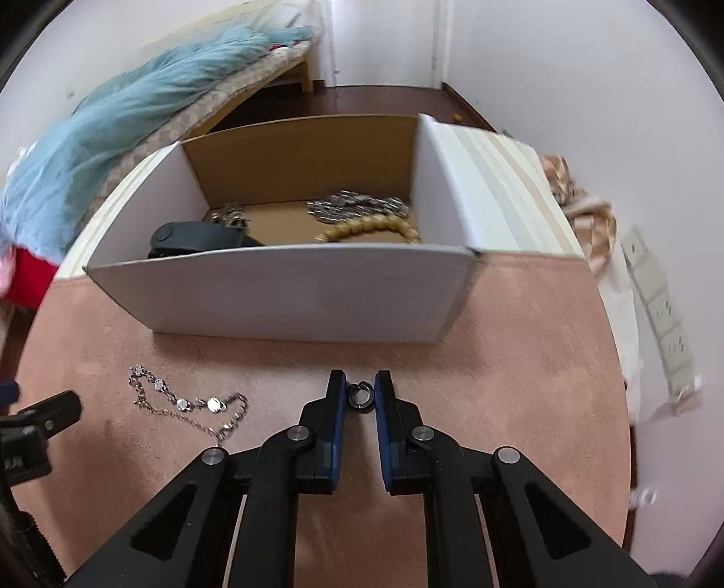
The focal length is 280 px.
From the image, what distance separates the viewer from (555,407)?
11.6 cm

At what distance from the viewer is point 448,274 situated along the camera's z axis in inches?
3.56

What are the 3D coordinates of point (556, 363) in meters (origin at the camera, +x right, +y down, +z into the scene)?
(0.112, 0.039, 0.130)

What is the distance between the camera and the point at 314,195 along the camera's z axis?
0.20 metres

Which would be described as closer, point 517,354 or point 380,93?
point 517,354

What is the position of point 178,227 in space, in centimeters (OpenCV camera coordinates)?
(-9.2, -3.4, 11.6)

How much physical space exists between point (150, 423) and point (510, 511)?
17.2 centimetres

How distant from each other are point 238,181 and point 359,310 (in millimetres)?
150

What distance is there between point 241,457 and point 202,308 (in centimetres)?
7.3

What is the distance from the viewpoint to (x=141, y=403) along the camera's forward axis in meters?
0.12

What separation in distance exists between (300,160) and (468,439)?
0.20 m

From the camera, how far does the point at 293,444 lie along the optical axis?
70 millimetres

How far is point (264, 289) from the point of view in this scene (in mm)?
100

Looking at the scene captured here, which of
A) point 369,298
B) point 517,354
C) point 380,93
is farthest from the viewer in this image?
point 380,93

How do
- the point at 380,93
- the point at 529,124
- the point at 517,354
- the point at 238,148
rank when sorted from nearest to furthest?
the point at 517,354 < the point at 238,148 < the point at 529,124 < the point at 380,93

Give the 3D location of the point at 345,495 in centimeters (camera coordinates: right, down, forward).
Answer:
(-0.7, 8.8, 9.9)

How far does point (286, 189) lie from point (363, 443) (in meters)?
0.18

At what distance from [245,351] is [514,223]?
210 millimetres

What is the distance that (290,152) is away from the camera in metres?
0.17

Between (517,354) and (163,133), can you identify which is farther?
(163,133)

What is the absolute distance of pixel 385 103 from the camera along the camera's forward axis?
153.6 cm

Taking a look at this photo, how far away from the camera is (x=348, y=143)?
0.17 meters

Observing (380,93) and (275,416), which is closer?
(275,416)
